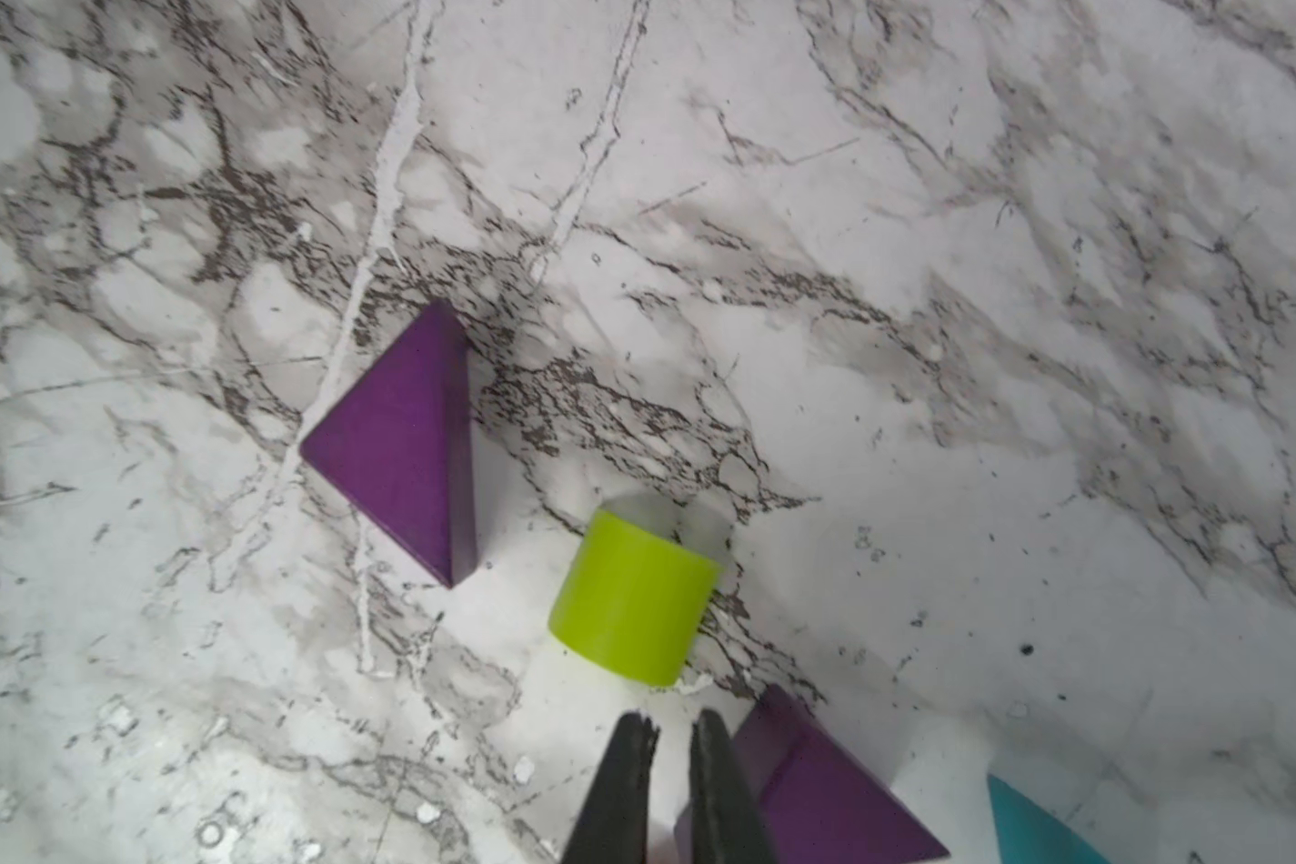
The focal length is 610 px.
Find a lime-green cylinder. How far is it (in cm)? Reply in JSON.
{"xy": [632, 597], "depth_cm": 13.9}
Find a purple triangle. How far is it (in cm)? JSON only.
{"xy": [829, 803], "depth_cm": 13.0}
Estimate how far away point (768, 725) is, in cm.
14.5
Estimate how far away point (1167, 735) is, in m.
0.170
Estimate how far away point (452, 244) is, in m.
0.163
